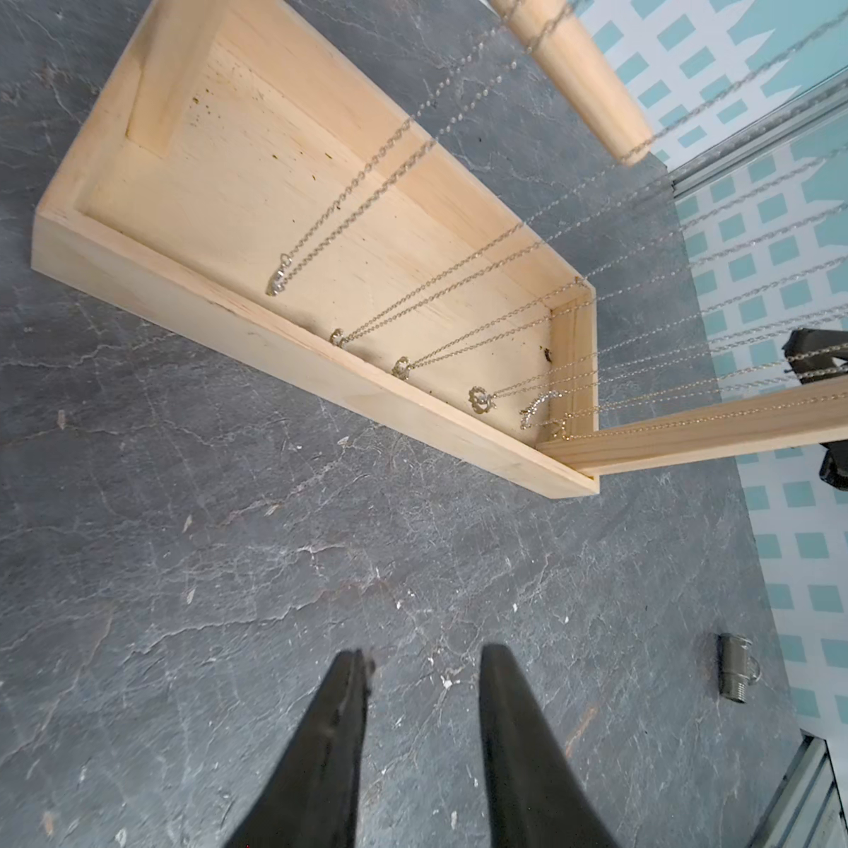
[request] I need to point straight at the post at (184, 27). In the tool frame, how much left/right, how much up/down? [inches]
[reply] 3.1 left; 4.9 up
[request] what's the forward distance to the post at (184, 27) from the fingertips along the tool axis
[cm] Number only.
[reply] 13.7
